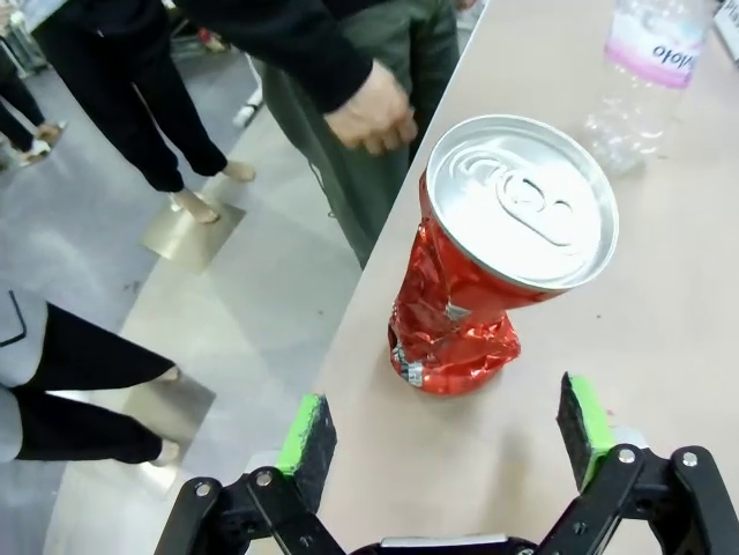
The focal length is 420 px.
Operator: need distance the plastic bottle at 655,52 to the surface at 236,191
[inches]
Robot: 59.6
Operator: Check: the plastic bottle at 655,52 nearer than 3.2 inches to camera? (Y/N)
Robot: N
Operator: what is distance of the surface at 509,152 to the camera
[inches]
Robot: 3.9
